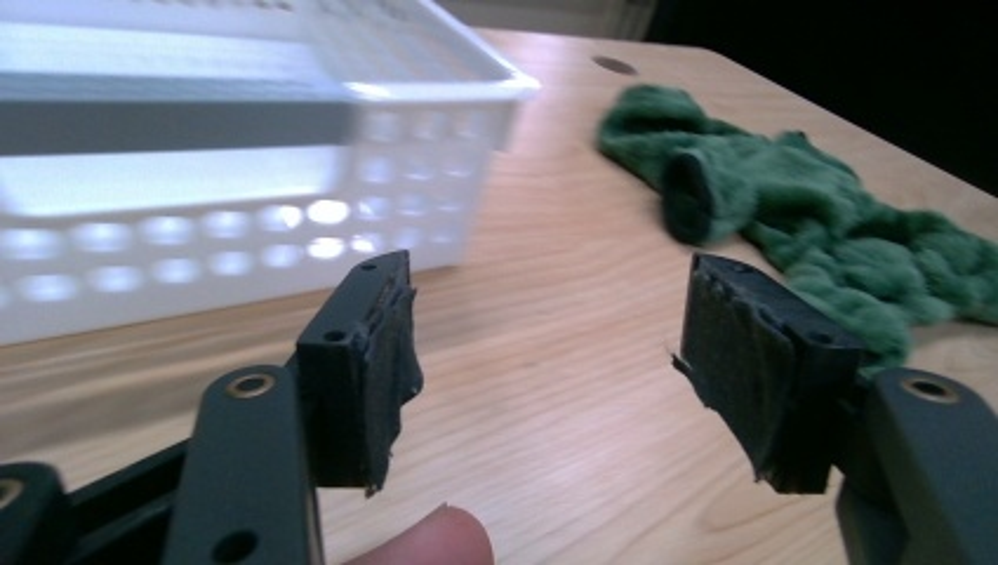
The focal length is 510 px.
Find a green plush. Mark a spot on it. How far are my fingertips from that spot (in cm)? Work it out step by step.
Where the fingertips would meet: at (544, 291), depth ≈ 11.2 cm
Green plush: at (886, 264), depth ≈ 26.5 cm
Forward = object depth - fingertip depth = 26.5 - 11.2 = 15.3 cm
Right of the fingertips ≈ 19.2 cm
Down from the fingertips ≈ -1.1 cm
Straight-line distance = √(forward² + right² + down²) = √(15.3² + 19.2² + (-1.1)²) = 24.6 cm
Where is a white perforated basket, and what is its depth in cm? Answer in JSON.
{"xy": [248, 142], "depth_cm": 12.7}
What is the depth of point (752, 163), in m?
0.305
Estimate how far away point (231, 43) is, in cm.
34.2
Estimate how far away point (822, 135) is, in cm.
51.5
